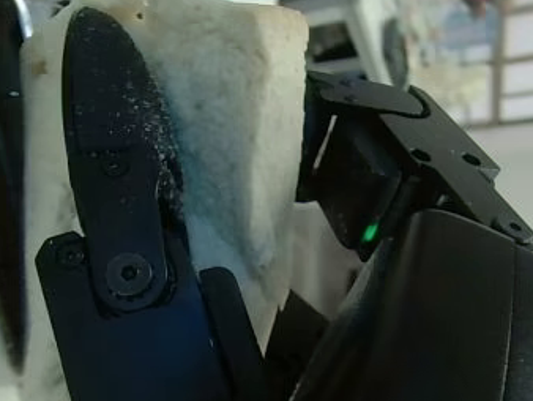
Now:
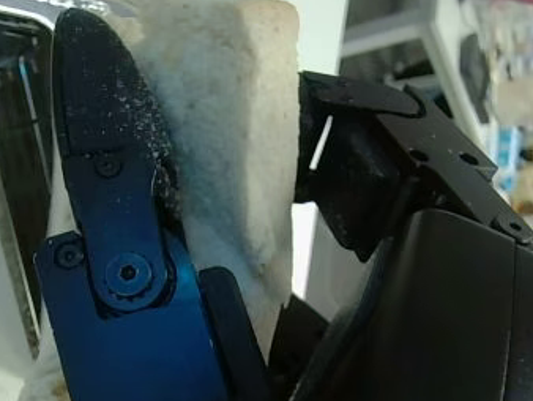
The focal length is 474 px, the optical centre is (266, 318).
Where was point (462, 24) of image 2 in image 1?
[383, 8]
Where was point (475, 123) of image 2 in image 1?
hidden
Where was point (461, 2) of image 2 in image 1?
out of view
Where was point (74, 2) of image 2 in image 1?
out of view
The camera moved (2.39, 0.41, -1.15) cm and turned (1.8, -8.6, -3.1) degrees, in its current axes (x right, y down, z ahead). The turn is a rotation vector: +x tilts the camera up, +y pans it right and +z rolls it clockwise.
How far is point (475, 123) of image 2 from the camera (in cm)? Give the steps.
Match in image 1: hidden, so can't triangulate
Depth ≈ 132.7 cm
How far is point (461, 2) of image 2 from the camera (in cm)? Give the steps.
Match in image 1: out of view, so can't triangulate
Depth ≈ 111.3 cm
